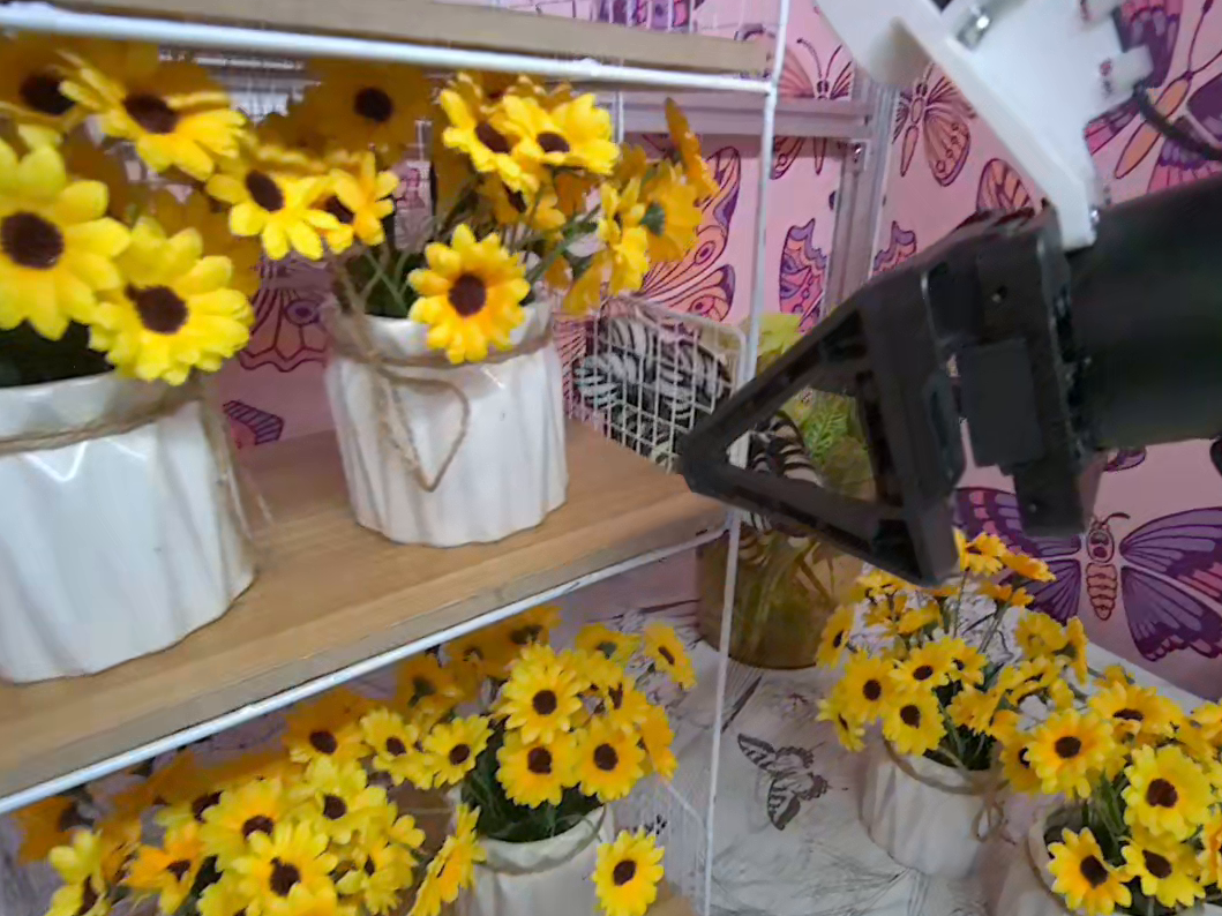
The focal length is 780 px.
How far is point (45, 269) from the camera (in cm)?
18.2
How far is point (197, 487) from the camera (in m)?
0.238
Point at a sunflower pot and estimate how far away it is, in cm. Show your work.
Location: (46, 501)
Opposite edges: (41, 385), (48, 679)
Size in pixels = sqrt((48 - 41)**2 + (679 - 385)**2) = 294 px
Actual size ~ 7.9 cm
Depth = focal length * actual size / size in pixels = 780 * 7.9 / 294 = 21.0 cm
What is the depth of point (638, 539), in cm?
31.2
